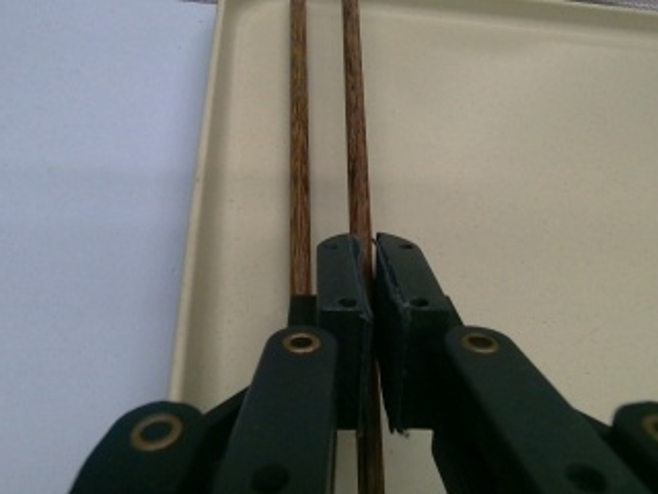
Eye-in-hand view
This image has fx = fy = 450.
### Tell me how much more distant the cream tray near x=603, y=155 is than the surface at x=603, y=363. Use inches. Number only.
2.1

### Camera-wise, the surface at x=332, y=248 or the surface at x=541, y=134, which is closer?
surface at x=332, y=248

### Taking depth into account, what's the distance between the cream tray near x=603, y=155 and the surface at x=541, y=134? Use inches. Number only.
1.0

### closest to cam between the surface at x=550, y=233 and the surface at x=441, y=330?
surface at x=441, y=330

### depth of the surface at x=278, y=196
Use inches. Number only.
5.8

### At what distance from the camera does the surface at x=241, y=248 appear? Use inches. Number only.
5.3

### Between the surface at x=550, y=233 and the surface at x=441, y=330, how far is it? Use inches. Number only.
4.0

